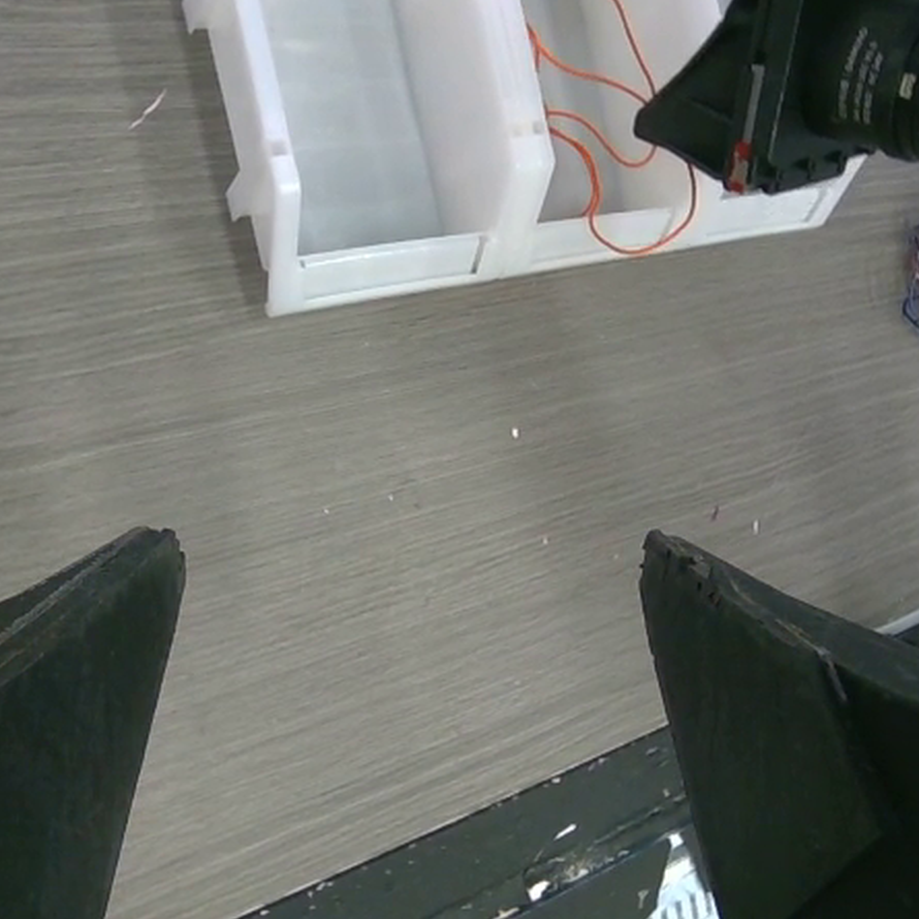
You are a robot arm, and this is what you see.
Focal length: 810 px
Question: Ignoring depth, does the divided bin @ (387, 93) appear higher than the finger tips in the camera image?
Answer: Yes.

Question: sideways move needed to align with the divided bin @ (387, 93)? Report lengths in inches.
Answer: It comes to 0.6 in to the left.

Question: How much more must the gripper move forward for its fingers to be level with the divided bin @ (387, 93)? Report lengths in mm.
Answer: Looks like 326 mm.

